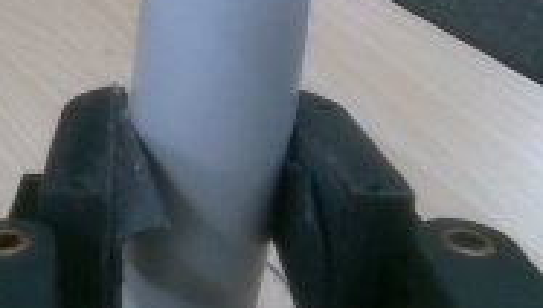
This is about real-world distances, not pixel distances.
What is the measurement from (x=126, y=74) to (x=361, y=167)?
1.212 ft

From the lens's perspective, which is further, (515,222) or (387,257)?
(515,222)

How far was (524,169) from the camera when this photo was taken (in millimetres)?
412

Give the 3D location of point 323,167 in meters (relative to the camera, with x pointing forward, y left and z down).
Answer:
(0.085, -0.006, 0.002)

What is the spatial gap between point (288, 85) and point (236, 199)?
18 mm

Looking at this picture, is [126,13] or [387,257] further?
[126,13]

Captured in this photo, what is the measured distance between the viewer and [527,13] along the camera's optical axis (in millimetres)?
1450

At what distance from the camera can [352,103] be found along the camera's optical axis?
0.432 meters

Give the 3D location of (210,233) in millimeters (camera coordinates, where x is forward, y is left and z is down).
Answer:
(93, 9, 11)

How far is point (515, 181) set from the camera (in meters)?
0.405

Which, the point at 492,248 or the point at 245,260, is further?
the point at 245,260

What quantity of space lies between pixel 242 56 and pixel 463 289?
3.6cm

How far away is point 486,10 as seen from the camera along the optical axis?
4.959 feet

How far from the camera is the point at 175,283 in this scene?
97 mm

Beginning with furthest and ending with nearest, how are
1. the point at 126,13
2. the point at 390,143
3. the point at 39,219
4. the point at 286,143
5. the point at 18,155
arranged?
the point at 126,13
the point at 390,143
the point at 18,155
the point at 286,143
the point at 39,219

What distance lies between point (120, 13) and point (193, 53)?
0.416 m

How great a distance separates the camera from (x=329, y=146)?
0.284 ft

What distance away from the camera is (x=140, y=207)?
86mm

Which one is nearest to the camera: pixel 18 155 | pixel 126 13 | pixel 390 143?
pixel 18 155

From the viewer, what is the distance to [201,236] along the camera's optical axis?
0.093 m

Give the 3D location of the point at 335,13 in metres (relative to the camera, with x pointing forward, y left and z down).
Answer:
(0.492, -0.047, -0.107)

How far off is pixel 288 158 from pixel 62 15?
415mm

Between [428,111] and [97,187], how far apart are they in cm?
38.3
